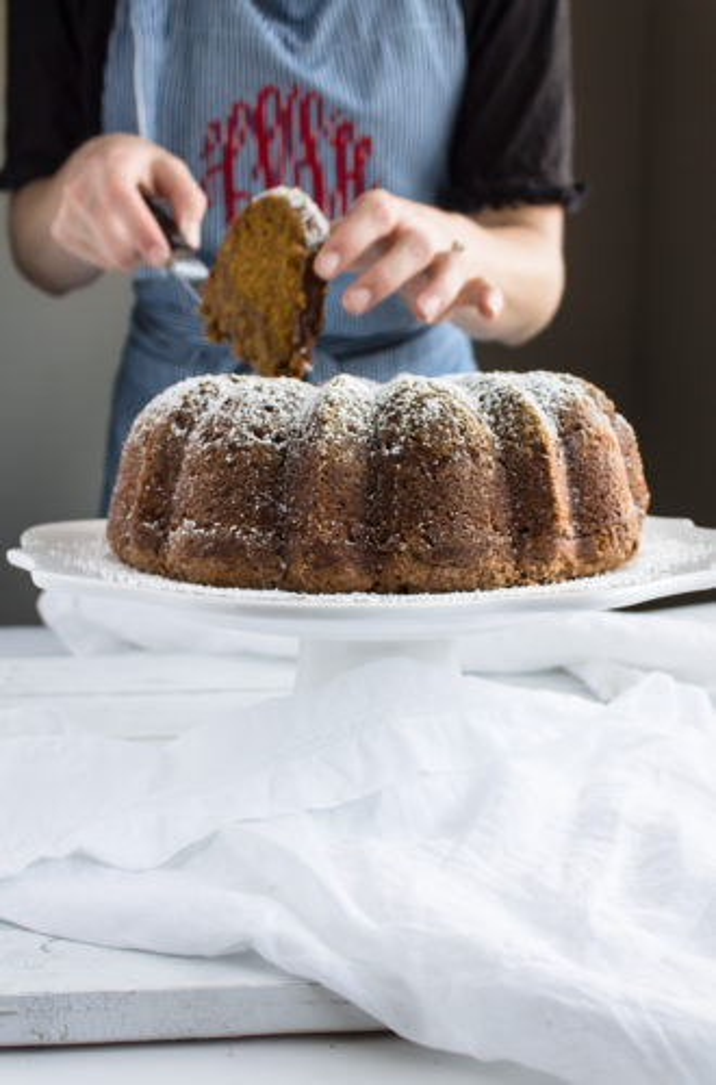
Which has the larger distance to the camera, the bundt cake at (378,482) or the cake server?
the cake server

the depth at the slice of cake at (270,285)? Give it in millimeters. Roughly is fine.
1043 millimetres

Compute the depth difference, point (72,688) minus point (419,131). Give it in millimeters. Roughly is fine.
-306 millimetres

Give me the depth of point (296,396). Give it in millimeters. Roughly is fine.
916 millimetres

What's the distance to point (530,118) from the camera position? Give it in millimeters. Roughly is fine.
1350 millimetres

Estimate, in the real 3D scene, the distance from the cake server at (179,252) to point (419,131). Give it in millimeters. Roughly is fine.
269 millimetres

